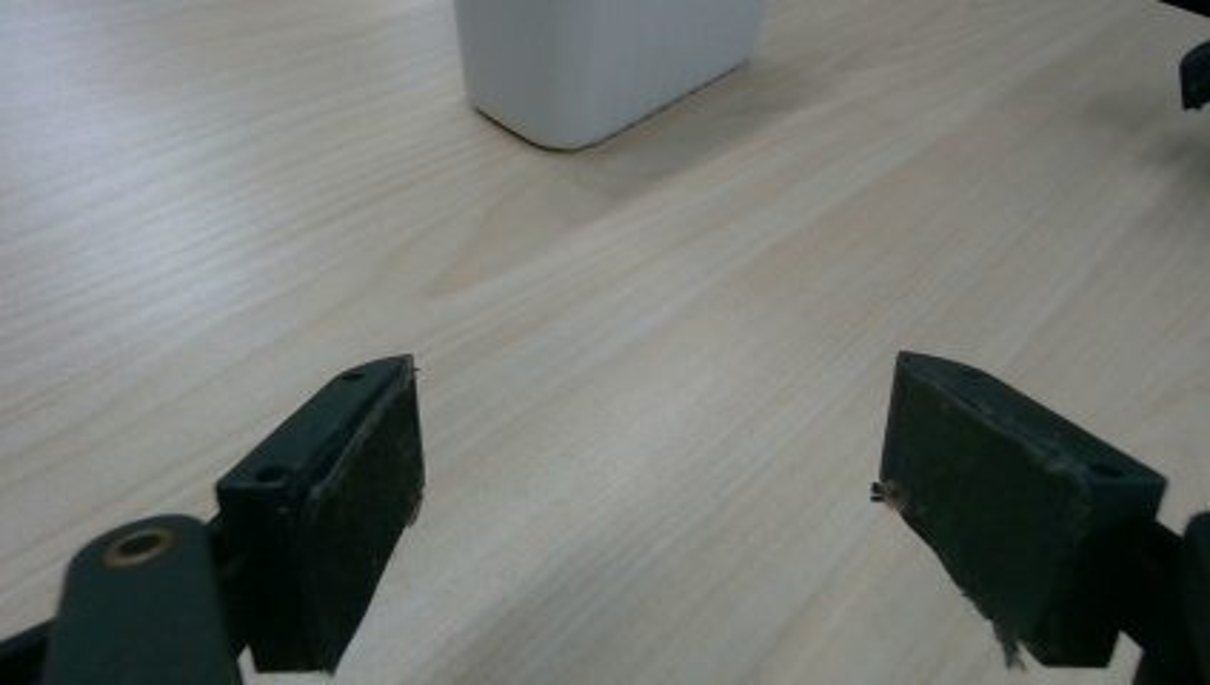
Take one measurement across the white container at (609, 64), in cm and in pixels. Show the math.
Real span ≈ 11.4 cm
Edge pixels: (463, 75), (720, 75)
Apparent span = 720 - 463 = 257 px
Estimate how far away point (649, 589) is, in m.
0.141
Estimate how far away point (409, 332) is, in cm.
18.3
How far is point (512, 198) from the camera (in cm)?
22.7
